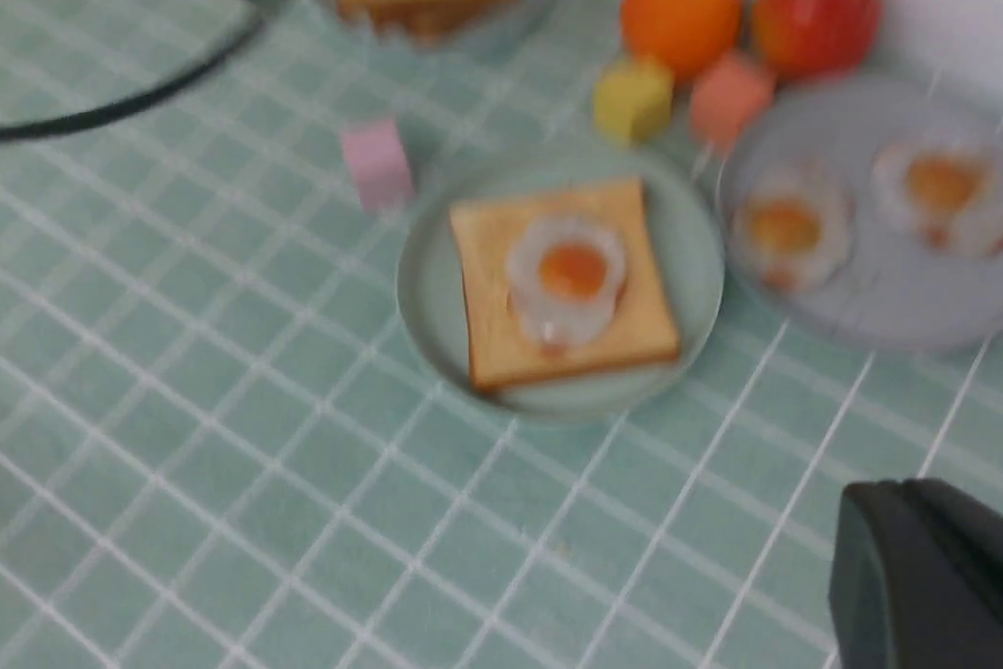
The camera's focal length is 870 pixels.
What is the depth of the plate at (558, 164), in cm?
50.2
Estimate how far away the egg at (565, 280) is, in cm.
48.0
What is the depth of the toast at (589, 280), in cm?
49.0
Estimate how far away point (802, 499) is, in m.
0.452
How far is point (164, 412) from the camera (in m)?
0.509
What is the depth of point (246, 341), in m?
0.527
